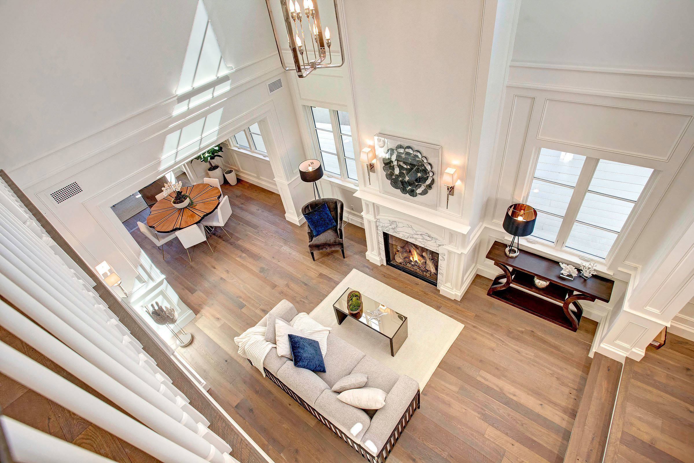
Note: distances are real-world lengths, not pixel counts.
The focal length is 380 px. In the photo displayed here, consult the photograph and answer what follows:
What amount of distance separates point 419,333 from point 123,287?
3.82m

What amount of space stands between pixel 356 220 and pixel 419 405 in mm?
3405

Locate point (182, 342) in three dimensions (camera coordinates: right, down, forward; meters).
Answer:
(-2.27, 1.53, 5.17)

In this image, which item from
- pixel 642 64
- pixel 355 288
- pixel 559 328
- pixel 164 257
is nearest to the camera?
pixel 642 64

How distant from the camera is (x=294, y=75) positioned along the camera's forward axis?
5.53m

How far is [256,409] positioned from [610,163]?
4.64m

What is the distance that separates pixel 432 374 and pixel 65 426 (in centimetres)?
433

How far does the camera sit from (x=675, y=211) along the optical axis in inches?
134

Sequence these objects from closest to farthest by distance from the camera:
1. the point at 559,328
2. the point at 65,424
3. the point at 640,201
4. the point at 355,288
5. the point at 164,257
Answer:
1. the point at 65,424
2. the point at 640,201
3. the point at 559,328
4. the point at 355,288
5. the point at 164,257

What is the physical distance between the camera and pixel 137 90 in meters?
4.08

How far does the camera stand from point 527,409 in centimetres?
404

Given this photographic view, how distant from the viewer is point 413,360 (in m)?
4.65

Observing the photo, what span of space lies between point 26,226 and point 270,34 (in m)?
4.33

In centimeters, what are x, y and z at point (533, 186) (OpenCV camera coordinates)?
(213, -51, 427)

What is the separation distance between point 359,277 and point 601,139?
3529mm

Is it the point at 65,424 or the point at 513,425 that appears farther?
the point at 513,425

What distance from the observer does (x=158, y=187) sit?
7.54m

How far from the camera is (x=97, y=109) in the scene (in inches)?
151

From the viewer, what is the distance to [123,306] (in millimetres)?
1937

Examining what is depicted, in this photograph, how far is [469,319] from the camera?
4.98m

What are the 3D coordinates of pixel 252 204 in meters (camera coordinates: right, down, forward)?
(-1.98, -0.56, 7.80)

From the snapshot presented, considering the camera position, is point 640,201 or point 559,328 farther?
point 559,328

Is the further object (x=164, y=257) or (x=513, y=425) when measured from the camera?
(x=164, y=257)
